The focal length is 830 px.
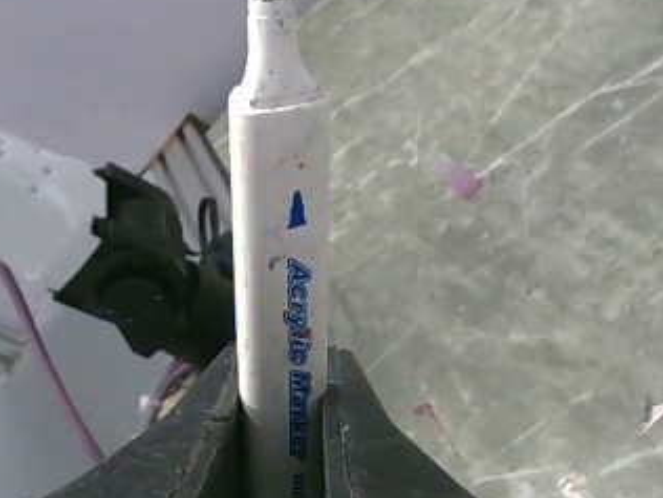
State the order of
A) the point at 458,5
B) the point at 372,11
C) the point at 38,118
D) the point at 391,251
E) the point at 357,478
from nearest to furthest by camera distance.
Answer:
the point at 357,478, the point at 391,251, the point at 458,5, the point at 372,11, the point at 38,118

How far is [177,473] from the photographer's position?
88mm

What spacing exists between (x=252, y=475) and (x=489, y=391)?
1.024ft

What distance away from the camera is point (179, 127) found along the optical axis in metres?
0.787

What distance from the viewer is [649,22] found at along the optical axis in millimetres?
455

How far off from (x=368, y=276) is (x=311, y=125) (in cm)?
41.8

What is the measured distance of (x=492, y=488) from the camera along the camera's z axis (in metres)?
0.389

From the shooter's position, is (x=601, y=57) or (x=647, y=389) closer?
(x=647, y=389)

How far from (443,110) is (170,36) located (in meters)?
0.306

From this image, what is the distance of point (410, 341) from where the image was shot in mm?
469

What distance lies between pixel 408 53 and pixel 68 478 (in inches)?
16.55

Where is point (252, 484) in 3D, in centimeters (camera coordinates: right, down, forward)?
(-1.1, 3.4, 11.8)

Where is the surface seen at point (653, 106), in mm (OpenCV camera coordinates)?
(165, -73, 427)

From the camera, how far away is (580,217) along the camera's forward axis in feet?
1.398

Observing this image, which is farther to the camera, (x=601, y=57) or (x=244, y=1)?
(x=244, y=1)

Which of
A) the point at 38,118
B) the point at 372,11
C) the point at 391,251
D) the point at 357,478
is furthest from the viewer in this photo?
the point at 38,118

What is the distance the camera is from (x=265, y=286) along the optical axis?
109 millimetres

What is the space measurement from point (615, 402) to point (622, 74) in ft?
0.611

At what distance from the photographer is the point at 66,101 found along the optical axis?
73.2 centimetres

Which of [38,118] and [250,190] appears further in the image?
[38,118]

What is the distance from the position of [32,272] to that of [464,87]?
0.291 meters

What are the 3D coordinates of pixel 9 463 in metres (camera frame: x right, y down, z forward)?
(-0.290, 0.193, 0.730)

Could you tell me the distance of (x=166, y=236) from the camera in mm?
487
